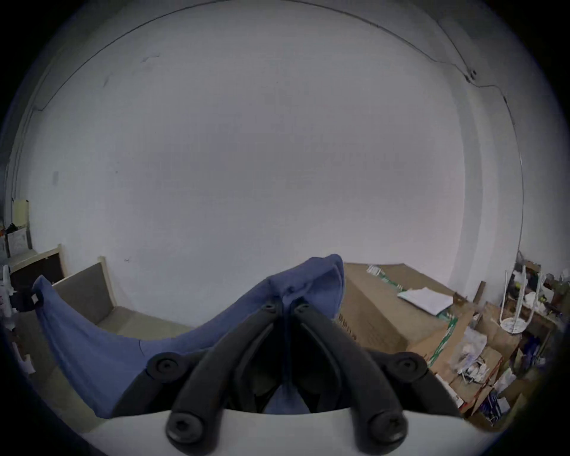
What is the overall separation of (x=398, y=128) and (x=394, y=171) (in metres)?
0.295

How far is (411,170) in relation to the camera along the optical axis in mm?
825

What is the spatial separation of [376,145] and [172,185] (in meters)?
1.120

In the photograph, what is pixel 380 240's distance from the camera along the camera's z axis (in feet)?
2.911

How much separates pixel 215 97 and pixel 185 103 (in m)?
0.172

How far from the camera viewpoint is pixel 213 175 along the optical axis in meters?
0.741

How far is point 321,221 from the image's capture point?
83.4 centimetres

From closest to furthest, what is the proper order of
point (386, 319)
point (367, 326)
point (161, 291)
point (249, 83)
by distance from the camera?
point (386, 319)
point (367, 326)
point (249, 83)
point (161, 291)

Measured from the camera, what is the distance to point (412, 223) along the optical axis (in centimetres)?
89.1

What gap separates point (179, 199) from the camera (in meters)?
0.737

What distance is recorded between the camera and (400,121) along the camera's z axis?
0.760 m

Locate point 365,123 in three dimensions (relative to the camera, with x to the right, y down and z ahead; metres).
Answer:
(0.450, -0.590, 0.756)

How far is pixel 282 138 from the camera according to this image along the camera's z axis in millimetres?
745

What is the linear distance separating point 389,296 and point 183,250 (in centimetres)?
98.1

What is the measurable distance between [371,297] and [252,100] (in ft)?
3.418

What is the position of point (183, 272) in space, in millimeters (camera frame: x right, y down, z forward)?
(-560, 245, 797)

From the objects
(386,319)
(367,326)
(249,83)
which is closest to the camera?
(386,319)

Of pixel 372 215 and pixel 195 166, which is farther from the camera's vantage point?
pixel 372 215

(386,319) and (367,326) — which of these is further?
(367,326)

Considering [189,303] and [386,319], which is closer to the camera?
[386,319]

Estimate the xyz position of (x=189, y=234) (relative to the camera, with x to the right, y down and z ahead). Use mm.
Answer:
(-486, 34, 772)

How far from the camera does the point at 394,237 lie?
0.895 metres

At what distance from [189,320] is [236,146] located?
1.041 metres
